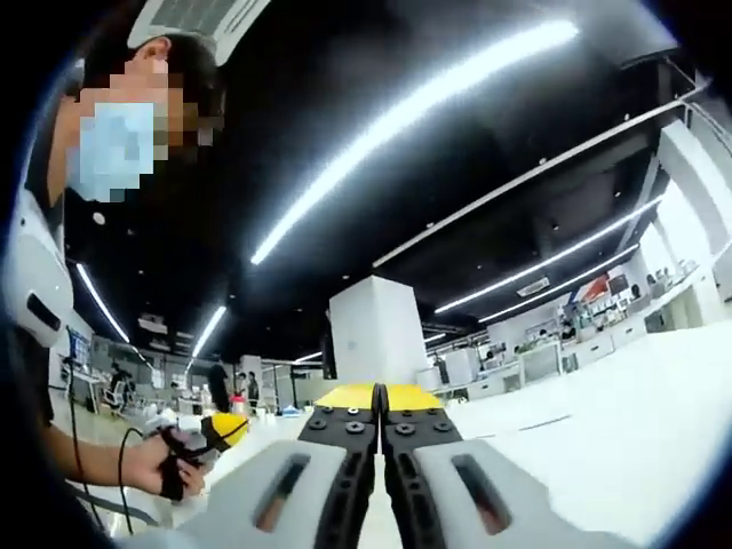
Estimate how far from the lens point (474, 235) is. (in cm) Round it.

Somewhere near 319 centimeters.

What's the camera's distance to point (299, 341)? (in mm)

That's 5015 millimeters.

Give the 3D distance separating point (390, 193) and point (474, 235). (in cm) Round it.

About 144 centimeters, straight-line.

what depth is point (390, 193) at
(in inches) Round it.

Roughly 98 inches from the viewpoint.

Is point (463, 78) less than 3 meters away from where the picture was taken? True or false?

true

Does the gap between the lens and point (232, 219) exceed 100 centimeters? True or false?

true

